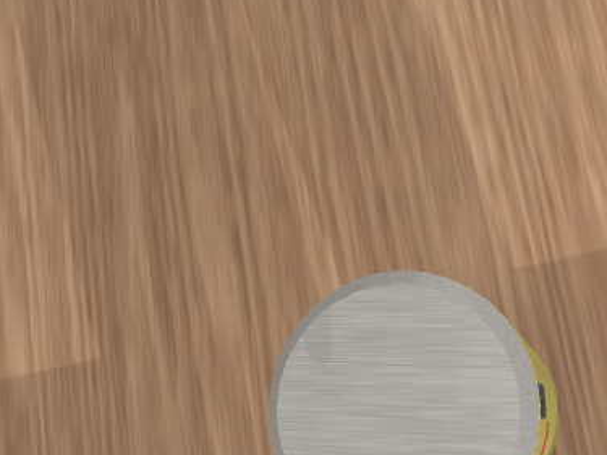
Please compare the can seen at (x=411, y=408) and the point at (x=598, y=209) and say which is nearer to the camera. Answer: The can seen at (x=411, y=408).
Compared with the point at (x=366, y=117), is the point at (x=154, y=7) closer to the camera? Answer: No.
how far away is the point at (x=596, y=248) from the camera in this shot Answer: 269 mm.
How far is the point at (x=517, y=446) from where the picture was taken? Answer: 150 mm.
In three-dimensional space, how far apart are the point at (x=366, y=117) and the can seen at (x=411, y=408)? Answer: 183 mm.
